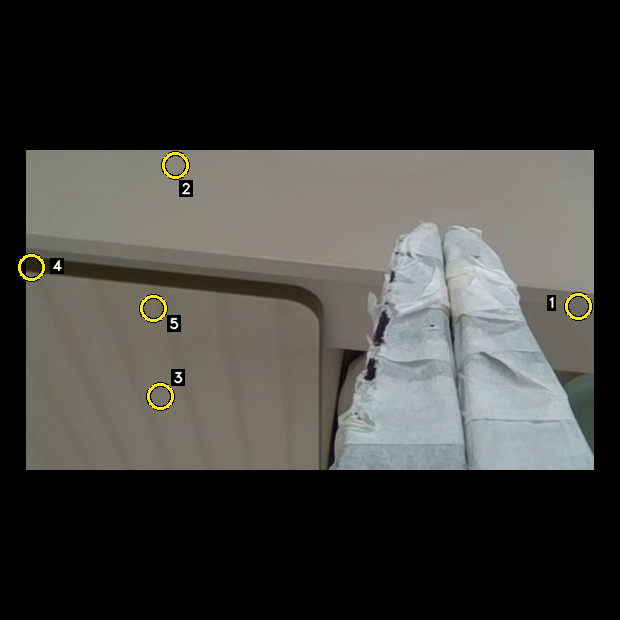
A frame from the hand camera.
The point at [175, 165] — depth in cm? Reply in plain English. It's about 47.4 centimetres away.
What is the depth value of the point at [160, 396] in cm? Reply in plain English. Roughly 52.7 centimetres.
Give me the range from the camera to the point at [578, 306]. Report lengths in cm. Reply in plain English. Roughly 37.9 centimetres from the viewpoint.
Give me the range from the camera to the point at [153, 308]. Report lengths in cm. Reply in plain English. It's about 44.4 centimetres away.
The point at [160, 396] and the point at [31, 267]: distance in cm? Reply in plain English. Looks like 15.3 centimetres.
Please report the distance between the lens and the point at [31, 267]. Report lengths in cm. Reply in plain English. Roughly 44.3 centimetres from the viewpoint.
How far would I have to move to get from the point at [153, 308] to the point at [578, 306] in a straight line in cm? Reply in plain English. Somewhere around 31.1 centimetres.
